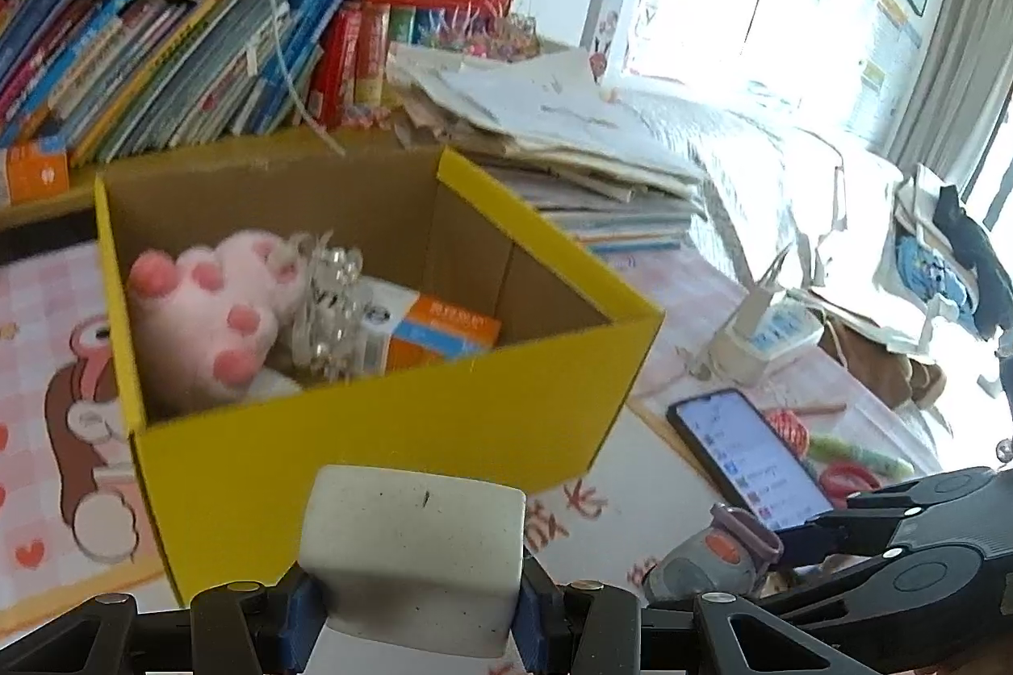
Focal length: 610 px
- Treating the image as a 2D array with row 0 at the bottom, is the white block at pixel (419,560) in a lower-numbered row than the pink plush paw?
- yes
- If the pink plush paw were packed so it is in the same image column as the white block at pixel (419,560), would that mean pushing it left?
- no
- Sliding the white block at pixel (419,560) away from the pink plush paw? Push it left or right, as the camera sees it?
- right
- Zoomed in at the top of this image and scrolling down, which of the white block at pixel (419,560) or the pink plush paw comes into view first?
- the pink plush paw
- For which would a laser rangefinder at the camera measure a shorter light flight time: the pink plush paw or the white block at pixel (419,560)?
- the white block
